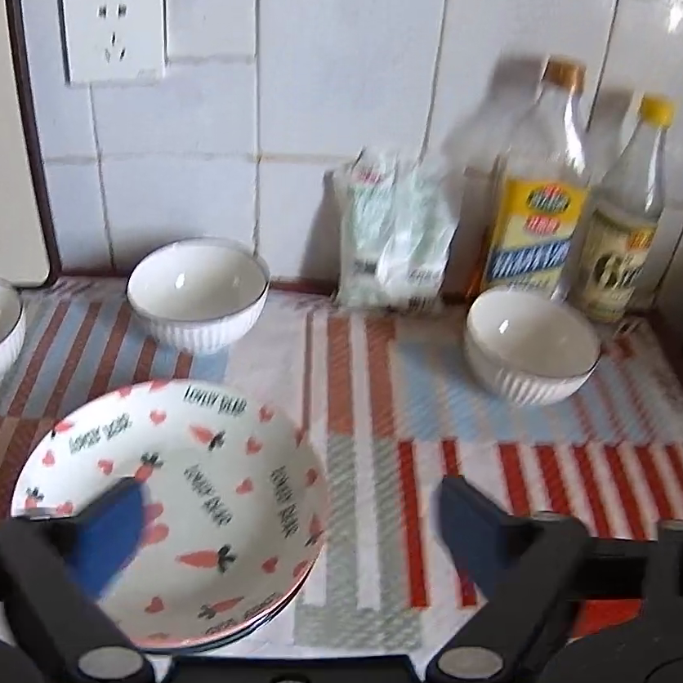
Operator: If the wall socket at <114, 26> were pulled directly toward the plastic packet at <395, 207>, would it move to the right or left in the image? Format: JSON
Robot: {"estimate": "right"}
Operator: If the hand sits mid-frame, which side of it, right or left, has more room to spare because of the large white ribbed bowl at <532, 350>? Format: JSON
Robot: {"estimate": "left"}
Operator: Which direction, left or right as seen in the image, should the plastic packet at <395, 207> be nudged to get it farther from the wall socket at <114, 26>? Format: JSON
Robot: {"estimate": "right"}
